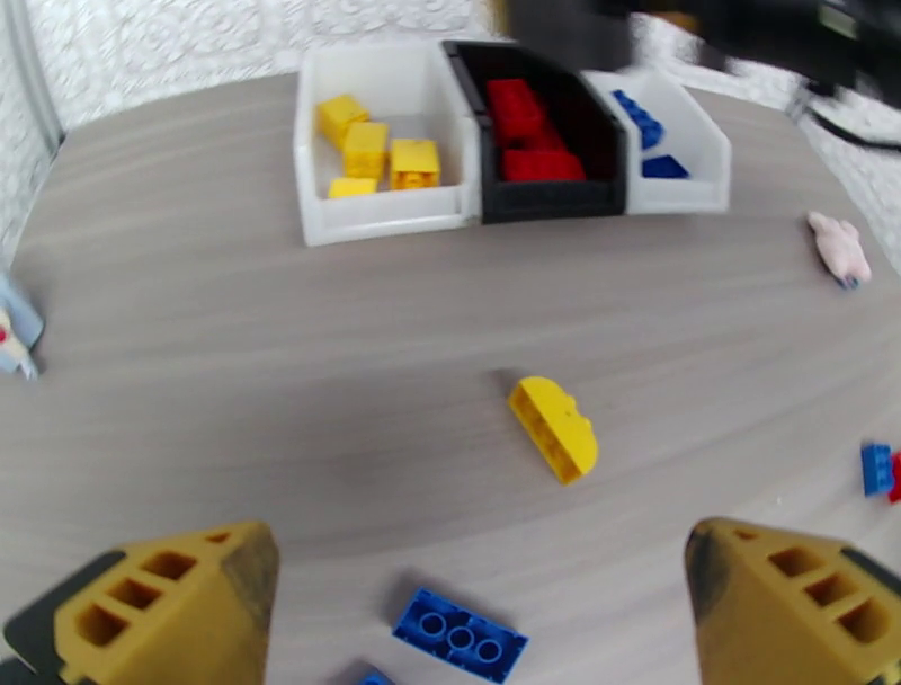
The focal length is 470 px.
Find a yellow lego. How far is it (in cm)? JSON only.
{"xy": [554, 426], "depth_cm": 25.2}
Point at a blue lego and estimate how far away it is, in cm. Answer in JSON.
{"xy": [460, 634], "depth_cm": 20.2}
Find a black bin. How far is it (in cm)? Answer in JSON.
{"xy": [551, 201], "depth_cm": 33.2}
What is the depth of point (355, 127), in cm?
34.6
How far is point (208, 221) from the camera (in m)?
0.323
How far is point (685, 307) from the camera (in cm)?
34.8
